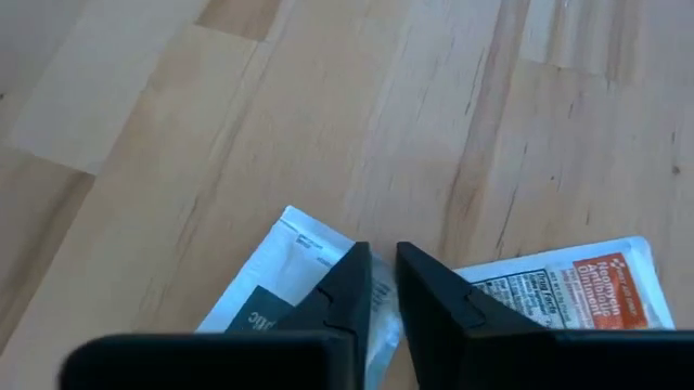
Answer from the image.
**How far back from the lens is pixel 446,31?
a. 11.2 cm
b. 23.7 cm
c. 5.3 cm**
a

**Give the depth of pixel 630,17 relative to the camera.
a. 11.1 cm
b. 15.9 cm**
a

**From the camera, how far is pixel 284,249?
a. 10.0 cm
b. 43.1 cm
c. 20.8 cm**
a

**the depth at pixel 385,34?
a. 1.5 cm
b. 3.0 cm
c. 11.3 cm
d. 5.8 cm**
c

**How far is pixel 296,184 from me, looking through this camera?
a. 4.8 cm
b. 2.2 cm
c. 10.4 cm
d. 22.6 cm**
c

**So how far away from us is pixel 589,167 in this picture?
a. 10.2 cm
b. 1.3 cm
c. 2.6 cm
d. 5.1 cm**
a

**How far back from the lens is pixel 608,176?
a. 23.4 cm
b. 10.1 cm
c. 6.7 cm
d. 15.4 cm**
b

